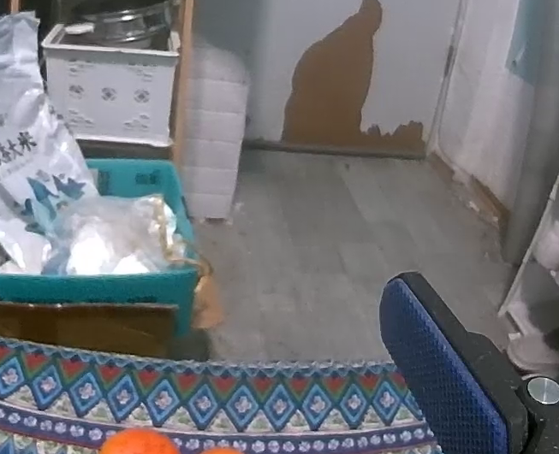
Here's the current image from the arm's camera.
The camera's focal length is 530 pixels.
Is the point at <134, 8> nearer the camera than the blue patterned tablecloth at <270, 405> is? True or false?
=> false
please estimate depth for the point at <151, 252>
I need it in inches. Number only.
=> 26.4
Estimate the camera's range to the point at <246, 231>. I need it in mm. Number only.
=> 1396
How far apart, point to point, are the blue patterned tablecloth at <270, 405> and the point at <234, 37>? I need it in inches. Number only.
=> 34.6
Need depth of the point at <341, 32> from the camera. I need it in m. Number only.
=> 1.650
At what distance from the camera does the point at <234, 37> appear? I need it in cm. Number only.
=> 112.6
